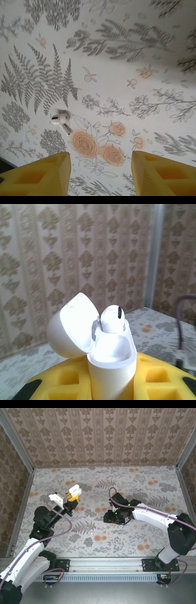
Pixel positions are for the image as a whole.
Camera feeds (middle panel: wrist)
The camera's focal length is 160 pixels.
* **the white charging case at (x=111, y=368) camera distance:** 0.057 meters
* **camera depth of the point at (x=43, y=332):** 0.638 meters
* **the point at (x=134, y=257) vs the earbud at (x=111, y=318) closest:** the earbud at (x=111, y=318)
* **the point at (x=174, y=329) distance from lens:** 0.693 meters
